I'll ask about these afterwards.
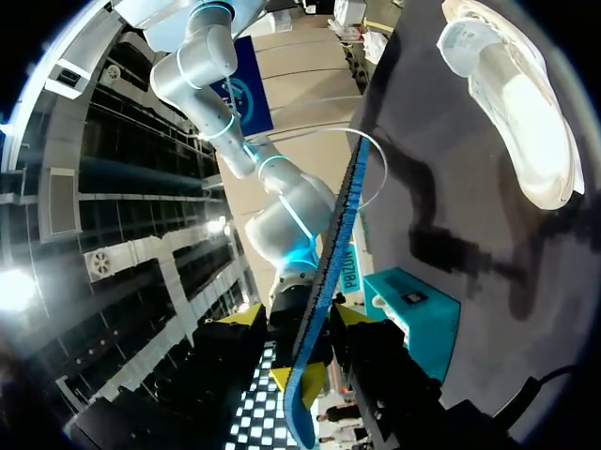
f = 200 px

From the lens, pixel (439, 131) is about 0.29 m away.
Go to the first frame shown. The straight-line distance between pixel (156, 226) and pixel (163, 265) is 1.10 m.
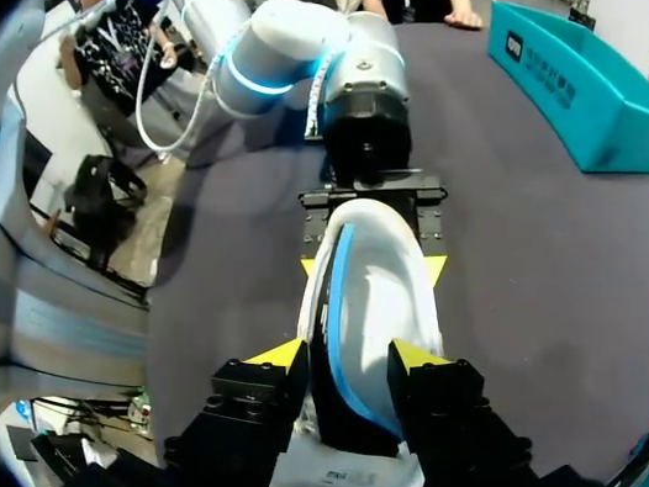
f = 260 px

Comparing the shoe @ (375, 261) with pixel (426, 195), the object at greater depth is pixel (426, 195).
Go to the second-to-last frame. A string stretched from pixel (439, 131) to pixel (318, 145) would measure 1.87 m.
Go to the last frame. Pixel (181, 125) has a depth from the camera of 1.28 m.
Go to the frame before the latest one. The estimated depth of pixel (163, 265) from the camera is 4.43 m.
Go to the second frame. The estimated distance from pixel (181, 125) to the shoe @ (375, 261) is 1.62 m.
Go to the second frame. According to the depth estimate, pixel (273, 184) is 0.34 m from the camera.
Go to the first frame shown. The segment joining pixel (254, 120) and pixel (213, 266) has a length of 6.08 m.
